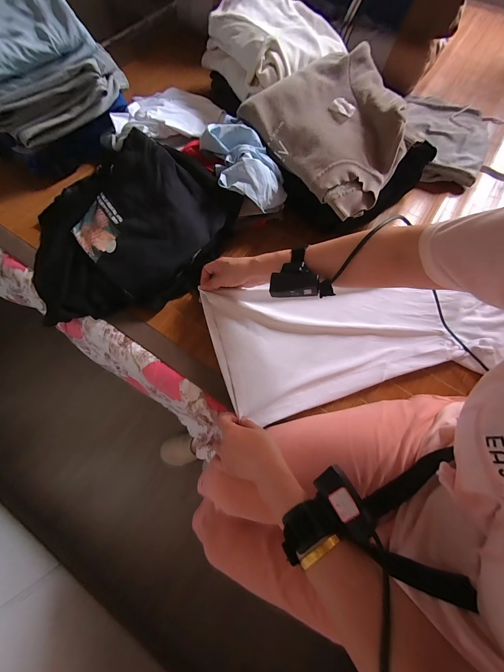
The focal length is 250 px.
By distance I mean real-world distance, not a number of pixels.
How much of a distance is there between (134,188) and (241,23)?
1.509 ft

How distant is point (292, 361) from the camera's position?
0.480m

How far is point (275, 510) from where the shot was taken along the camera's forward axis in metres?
0.306

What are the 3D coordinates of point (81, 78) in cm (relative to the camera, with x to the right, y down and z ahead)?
(-35.1, -53.1, 52.2)

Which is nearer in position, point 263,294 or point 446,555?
point 446,555

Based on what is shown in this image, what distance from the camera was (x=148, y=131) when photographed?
555 millimetres

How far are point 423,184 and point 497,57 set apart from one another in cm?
65.3

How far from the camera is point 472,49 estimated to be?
0.843 metres

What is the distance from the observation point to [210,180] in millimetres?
505

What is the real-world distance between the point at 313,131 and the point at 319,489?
23.97 inches

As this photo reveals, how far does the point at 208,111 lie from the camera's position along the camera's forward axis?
2.193 ft

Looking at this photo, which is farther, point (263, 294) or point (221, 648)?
point (221, 648)

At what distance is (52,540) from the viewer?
719 millimetres

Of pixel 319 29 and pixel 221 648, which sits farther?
pixel 221 648

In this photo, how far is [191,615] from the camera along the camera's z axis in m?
0.727

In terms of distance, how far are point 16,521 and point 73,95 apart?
1068 mm

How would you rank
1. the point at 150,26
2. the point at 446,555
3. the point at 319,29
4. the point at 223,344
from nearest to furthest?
the point at 446,555, the point at 223,344, the point at 319,29, the point at 150,26

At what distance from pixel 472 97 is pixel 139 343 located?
4.088 feet

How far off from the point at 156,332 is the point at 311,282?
308 mm

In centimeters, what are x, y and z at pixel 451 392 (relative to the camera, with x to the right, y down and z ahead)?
(38.2, 10.8, 48.6)

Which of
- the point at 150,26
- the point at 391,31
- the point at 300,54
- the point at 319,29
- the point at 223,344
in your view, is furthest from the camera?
the point at 150,26

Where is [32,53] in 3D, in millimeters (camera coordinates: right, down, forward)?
(-409, -526, 473)

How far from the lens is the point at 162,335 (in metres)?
0.489
